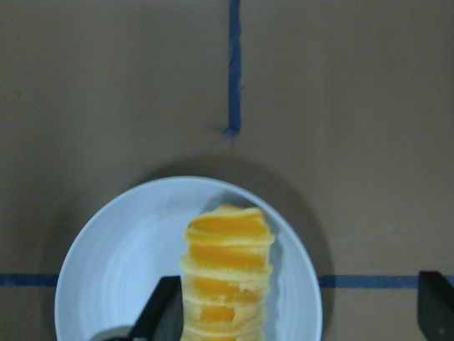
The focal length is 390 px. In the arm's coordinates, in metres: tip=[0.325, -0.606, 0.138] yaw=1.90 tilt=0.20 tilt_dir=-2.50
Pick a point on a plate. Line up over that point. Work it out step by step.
Plate: at (130, 245)
Spot straight below the gripper: (297, 238)
Offset right in the image ≈ -0.129 m
Offset up in the image ≈ -0.007 m
Image right, in the arm's axes = (cos(yaw), sin(yaw)) = (cos(1.90), sin(1.90)) = (-0.323, 0.946)
Image up, in the arm's axes = (-sin(yaw), cos(yaw)) = (-0.946, -0.323)
Move = offset right × image right + offset up × image up = -0.129 × (-0.323, 0.946) + (-0.007) × (-0.946, -0.323) = (0.048, -0.120) m
New position = tip + move = (0.325, -0.606) + (0.048, -0.120) = (0.373, -0.726) m
Distance to move = √(0.048² + (-0.120)²) = 0.129 m
Lined up to begin with (within 0.02 m)? 0.129 ≥ 0.02, so no
